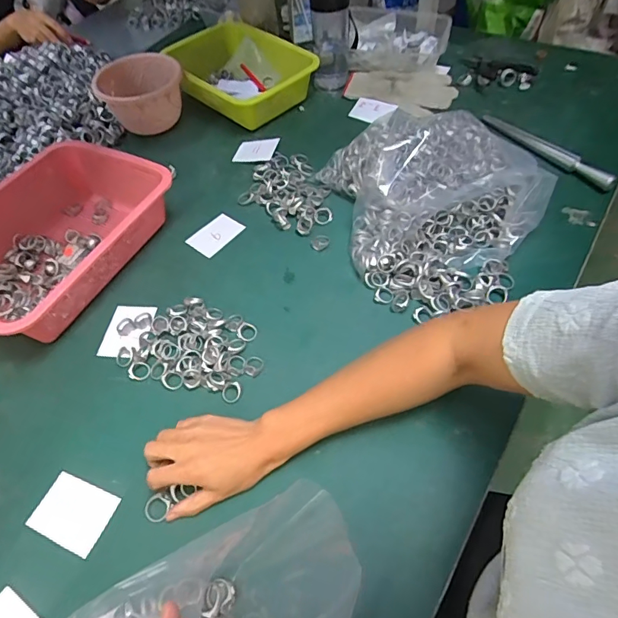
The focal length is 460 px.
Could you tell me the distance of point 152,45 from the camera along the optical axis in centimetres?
115.9

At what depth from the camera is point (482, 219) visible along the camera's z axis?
2.071 ft

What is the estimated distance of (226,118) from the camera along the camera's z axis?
85.6 centimetres

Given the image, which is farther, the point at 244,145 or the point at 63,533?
the point at 244,145

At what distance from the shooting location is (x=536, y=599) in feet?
0.805

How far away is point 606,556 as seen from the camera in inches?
8.91

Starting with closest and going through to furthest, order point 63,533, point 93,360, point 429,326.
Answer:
point 429,326 < point 63,533 < point 93,360

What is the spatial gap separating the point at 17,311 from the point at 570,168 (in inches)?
31.60

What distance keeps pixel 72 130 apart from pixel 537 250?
0.789m

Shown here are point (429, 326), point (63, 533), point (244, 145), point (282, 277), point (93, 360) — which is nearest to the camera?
point (429, 326)

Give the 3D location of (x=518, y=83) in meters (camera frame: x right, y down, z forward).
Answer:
(0.390, -0.421, 0.850)

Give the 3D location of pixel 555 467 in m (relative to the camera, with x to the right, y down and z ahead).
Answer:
(0.150, 0.096, 0.277)

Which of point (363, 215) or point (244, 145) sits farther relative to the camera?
point (244, 145)

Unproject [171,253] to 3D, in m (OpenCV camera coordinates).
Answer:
(-0.200, -0.081, 0.662)

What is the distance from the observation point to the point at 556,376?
0.316 metres

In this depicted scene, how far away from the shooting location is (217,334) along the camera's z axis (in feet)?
1.798

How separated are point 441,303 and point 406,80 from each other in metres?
0.521

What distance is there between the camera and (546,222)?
0.633m

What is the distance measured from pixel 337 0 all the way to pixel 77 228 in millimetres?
552

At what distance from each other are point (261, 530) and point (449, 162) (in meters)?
0.572

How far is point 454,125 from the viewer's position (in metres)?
0.712

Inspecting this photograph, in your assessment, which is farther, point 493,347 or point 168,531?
point 168,531

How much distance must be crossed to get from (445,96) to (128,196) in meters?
0.593
